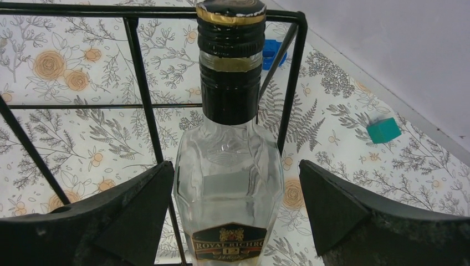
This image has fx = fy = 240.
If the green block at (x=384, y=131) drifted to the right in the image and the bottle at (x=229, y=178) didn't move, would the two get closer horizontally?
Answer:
No.
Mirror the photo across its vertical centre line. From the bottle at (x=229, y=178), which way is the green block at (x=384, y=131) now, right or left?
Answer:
Left.
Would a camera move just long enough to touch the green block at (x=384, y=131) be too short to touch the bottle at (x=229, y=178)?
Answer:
No.
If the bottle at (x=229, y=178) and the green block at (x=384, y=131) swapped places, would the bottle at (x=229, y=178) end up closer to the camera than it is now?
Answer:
No.
